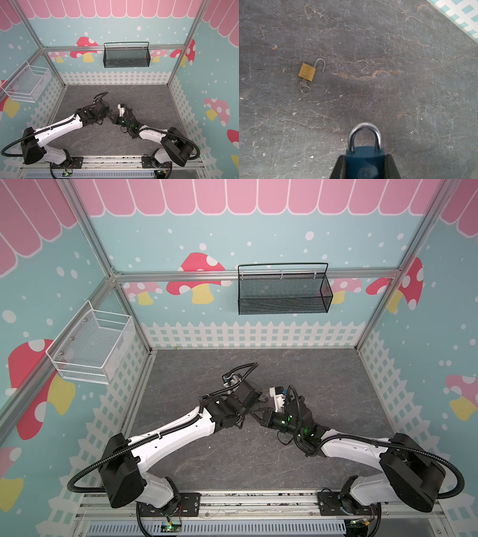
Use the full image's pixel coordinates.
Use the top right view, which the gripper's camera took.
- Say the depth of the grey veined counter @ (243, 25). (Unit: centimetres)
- approximately 23.4 cm
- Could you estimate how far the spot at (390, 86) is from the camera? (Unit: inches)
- approximately 13.7 in
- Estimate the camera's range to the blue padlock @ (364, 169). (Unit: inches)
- approximately 3.2 in
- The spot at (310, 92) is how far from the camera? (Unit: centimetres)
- approximately 26.7 cm
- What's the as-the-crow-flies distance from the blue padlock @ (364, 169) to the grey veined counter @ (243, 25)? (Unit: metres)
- approximately 0.281 m
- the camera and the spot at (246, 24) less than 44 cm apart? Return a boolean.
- true
